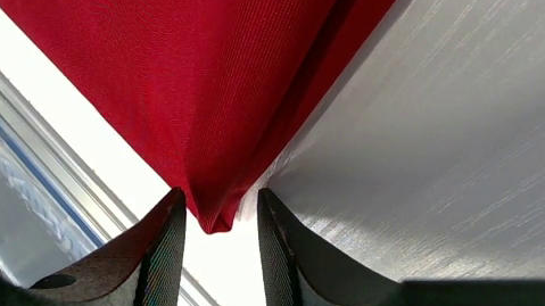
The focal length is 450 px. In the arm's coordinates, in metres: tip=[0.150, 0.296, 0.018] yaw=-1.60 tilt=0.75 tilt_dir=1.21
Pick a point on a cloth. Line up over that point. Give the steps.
Cloth: at (201, 0)
Going straight down, the gripper lands at: (219, 193)
Offset right in the image ≈ -0.007 m
Offset up in the image ≈ 0.063 m
Image right, in the arm's axes = (cos(yaw), sin(yaw)) = (cos(-1.60), sin(-1.60)) = (-0.029, -1.000)
Image up, in the arm's axes = (-sin(yaw), cos(yaw)) = (1.000, -0.029)
Move = offset right · image right + offset up · image up = -0.007 · (-0.029, -1.000) + 0.063 · (1.000, -0.029) = (0.063, 0.005) m
Goal = tip + move = (0.150, 0.296) + (0.063, 0.005) = (0.213, 0.301) m
Distance to move = √(0.063² + 0.005²) = 0.063 m
Lined up already (within 0.02 m)? 0.063 ≥ 0.02, so no
